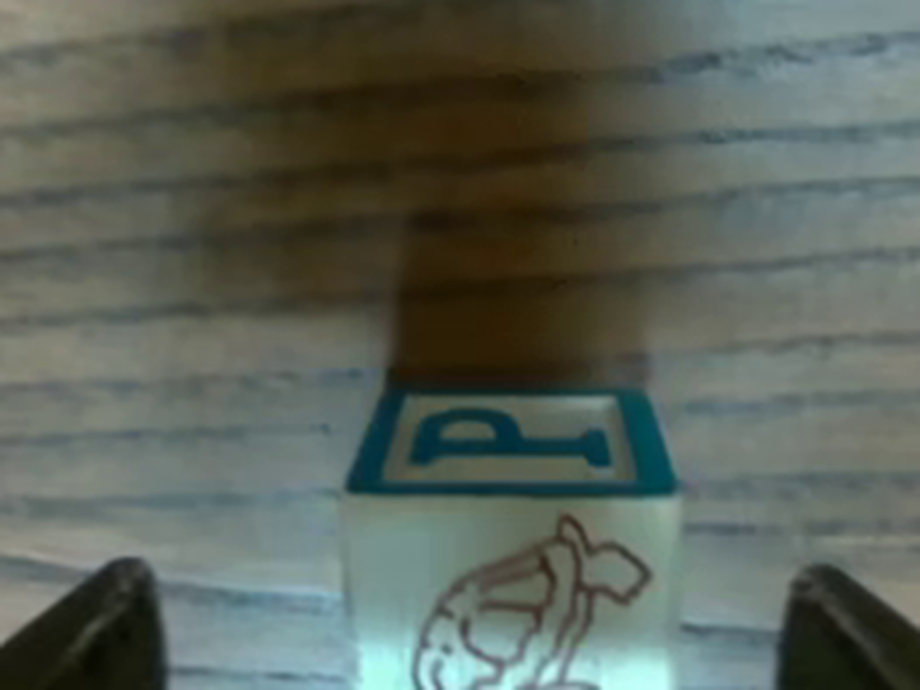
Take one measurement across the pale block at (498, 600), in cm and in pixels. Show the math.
Physical size ≈ 2.8 cm
Edges: (351, 600), (676, 600)
Apparent size = 676 − 351 = 325 px
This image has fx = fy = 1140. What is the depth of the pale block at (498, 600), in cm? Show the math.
Distance = focal length × physical size / apparent size = 1140 × 2.8 / 325 = 9.8 cm
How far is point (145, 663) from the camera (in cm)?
9.0
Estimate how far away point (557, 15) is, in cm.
11.9
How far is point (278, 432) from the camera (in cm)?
12.8
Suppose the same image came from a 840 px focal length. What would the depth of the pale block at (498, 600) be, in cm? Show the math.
Distance = focal length × physical size / apparent size = 840 × 2.8 / 325 = 7.2 cm
